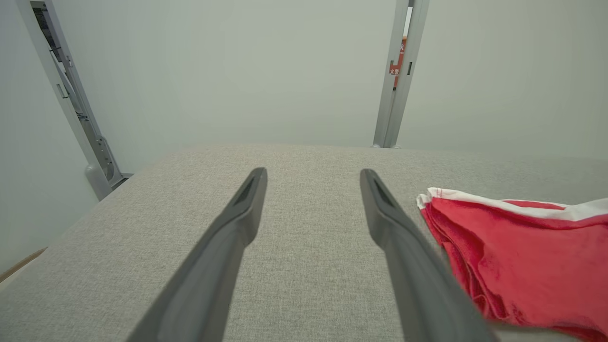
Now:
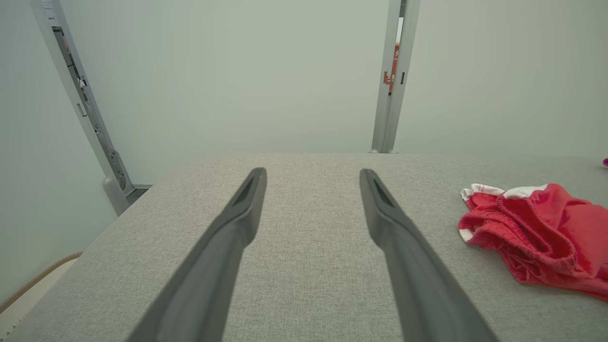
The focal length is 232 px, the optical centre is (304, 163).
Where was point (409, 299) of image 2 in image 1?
on the gripper
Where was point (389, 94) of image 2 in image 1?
[394, 89]
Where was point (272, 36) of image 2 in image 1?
[271, 17]
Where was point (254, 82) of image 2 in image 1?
[250, 67]
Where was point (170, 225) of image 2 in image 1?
[143, 222]
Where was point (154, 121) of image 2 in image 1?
[143, 107]
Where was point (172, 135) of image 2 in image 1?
[162, 122]
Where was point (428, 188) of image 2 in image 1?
[438, 188]
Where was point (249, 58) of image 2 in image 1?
[245, 41]
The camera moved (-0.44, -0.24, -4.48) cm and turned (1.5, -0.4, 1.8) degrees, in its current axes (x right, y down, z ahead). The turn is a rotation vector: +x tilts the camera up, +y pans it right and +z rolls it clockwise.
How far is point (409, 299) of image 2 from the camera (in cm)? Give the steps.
Same point in image 1: it moves with the camera, so can't triangulate
Estimated depth ≈ 6.1 cm
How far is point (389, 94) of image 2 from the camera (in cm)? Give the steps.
Same point in image 1: (394, 89)
Lens distortion: small
Corrected for the turn = (394, 89) rotated by (-1.5, 0.4, -1.8) degrees = (393, 93)
Parallax in x = 393 − 389 = 4 px, too small to triangulate
Estimated depth ≈ 74.2 cm
